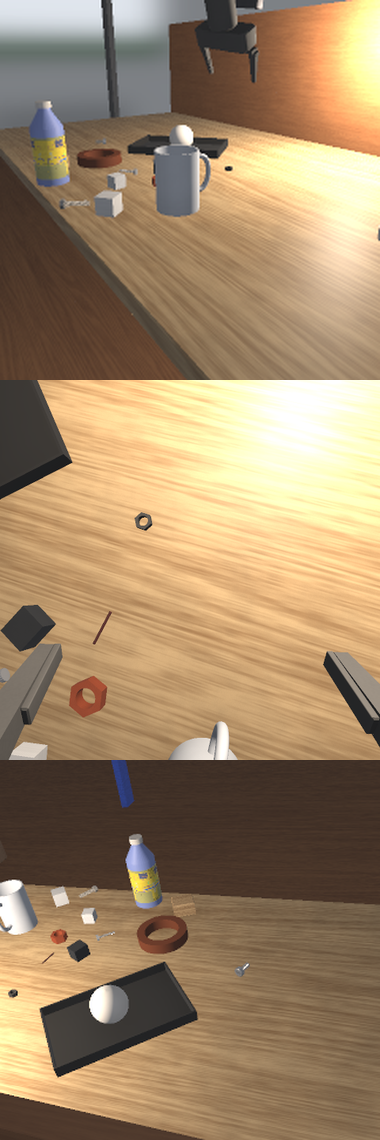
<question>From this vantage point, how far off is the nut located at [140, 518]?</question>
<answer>34.1 cm.</answer>
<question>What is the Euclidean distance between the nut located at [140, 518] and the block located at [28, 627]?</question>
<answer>15.7 cm.</answer>
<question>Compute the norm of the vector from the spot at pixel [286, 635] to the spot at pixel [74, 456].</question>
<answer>29.2 cm.</answer>
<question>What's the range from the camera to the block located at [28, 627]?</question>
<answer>31.8 cm.</answer>
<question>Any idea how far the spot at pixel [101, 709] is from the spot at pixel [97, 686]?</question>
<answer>3.1 cm.</answer>
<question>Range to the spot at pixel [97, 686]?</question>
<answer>32.4 cm.</answer>
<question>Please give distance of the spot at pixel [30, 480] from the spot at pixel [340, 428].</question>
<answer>32.8 cm.</answer>
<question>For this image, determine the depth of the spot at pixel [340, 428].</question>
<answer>33.9 cm.</answer>
